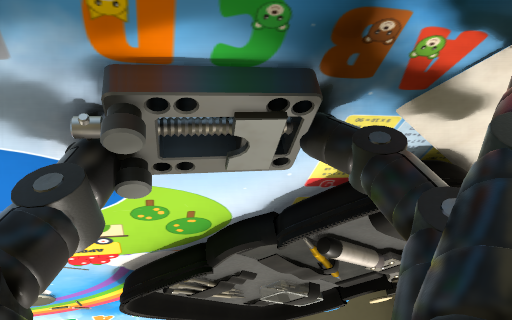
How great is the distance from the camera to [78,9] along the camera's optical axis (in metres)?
0.09

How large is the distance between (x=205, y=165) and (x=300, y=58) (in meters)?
0.05

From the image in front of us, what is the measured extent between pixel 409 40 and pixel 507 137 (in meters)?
0.06

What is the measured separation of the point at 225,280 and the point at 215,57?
20.7 centimetres

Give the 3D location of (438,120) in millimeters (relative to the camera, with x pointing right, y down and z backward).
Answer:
(72, -16, -154)

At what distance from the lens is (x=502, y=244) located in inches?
2.01

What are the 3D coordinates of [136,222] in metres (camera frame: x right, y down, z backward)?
(-0.061, 0.032, -0.197)

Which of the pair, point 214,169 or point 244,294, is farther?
point 244,294

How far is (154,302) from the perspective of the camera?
29.1cm

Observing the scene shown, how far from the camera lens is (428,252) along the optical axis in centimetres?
8.0

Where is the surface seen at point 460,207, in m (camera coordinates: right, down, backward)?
(0.033, 0.008, -0.063)

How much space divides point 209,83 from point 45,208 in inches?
2.13

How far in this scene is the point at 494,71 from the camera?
0.435 ft

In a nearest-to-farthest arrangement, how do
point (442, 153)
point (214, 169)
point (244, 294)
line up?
point (214, 169)
point (442, 153)
point (244, 294)

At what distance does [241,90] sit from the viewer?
11.0cm

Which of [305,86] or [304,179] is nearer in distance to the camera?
[305,86]

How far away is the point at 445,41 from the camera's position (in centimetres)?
11.9

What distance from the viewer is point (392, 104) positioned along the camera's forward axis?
14.2cm

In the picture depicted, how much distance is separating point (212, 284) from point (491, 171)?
0.25 metres

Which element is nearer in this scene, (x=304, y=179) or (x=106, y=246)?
(x=304, y=179)

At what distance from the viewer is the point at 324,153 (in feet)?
0.41

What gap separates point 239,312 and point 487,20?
1.078 ft

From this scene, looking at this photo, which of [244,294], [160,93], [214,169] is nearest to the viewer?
[160,93]
